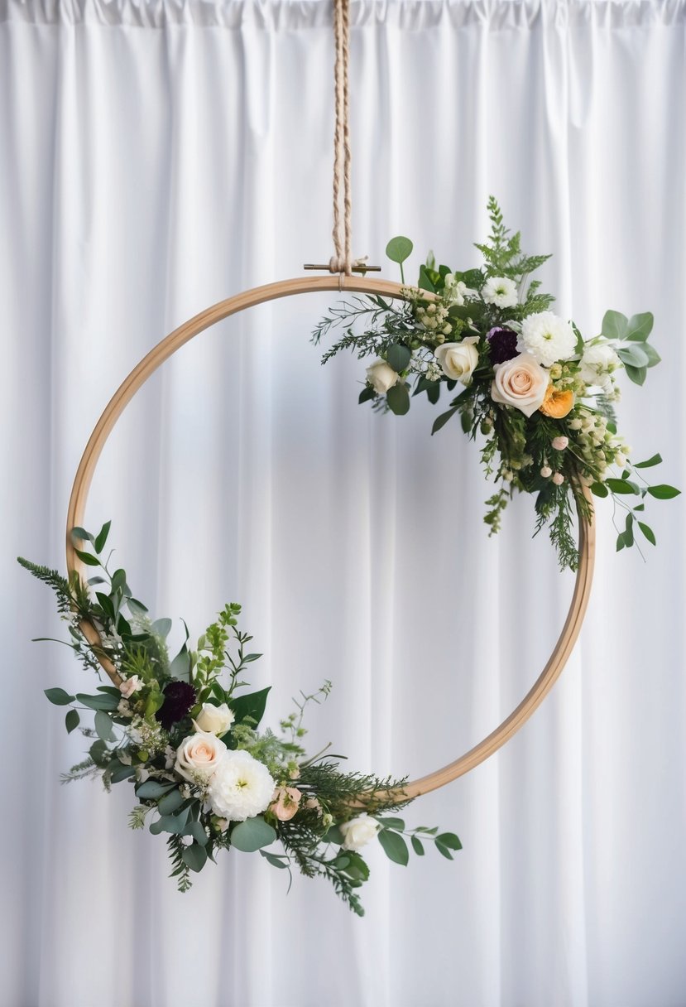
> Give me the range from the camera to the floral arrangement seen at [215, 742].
868 millimeters
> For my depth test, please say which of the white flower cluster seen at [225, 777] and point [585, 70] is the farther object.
Point [585, 70]
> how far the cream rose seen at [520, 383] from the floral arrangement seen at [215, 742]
404 millimeters
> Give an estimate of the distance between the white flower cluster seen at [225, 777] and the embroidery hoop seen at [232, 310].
413 millimeters
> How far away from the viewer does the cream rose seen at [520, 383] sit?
902 millimeters
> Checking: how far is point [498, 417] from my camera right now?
943 millimeters
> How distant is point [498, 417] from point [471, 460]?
129 millimeters
